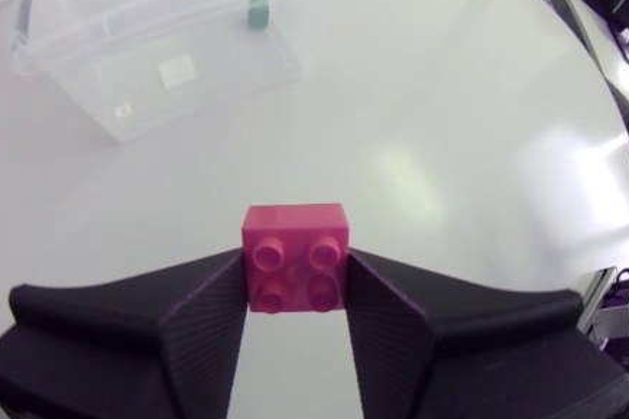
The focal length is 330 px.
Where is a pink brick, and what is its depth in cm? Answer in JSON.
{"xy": [297, 257], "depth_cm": 9.3}
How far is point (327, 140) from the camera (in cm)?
34.4
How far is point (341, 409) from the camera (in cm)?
24.0
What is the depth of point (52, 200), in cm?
27.2
